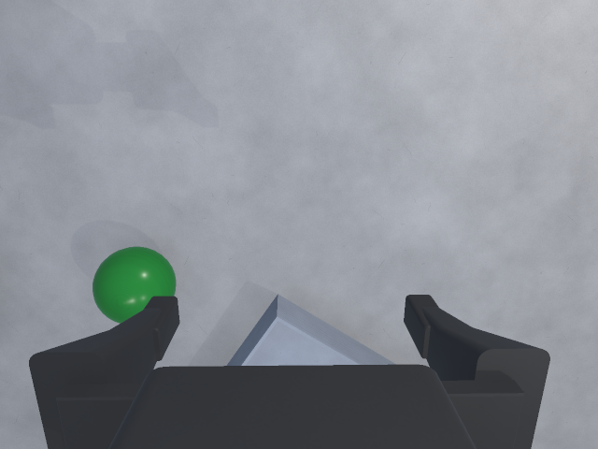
(1) distance camera the ball near (132, 282)
[a] 46.1 inches
[b] 10.7 inches
[c] 22.2 inches
Solution: [b] 10.7 inches
(2) Estimate how far the surface at (35, 55) lies from the ball near (132, 282) in the physical scene.
[a] 6.6 inches
[b] 3.1 inches
Solution: [a] 6.6 inches
(3) Taking depth into account, what's the distance between the surface at (69, 125) and the surface at (76, 249)?
[a] 1.8 inches
[b] 0.9 inches
[c] 3.7 inches
[d] 0.4 inches
Solution: [c] 3.7 inches
(4) What's the range from the camera to the surface at (76, 249)?
[a] 20.4 inches
[b] 12.6 inches
[c] 7.8 inches
Solution: [b] 12.6 inches
(5) Measured from the camera, is the surface at (106, 289) farther than the surface at (588, 167)?
[a] No
[b] Yes
Solution: [a] No
(6) Distance of the surface at (73, 197) relative to the surface at (487, 3)?
[a] 12.9 inches
[b] 6.6 inches
[c] 25.0 inches
[d] 3.4 inches
Solution: [a] 12.9 inches
(7) What's the 3D distance the surface at (106, 289) to the surface at (588, 167)?
[a] 14.3 inches
[b] 28.6 inches
[c] 114.1 inches
[d] 57.1 inches
Solution: [a] 14.3 inches
(8) So how far away from us is the surface at (69, 125) in this picture?
[a] 11.5 inches
[b] 5.6 inches
[c] 23.9 inches
[d] 2.7 inches
Solution: [a] 11.5 inches
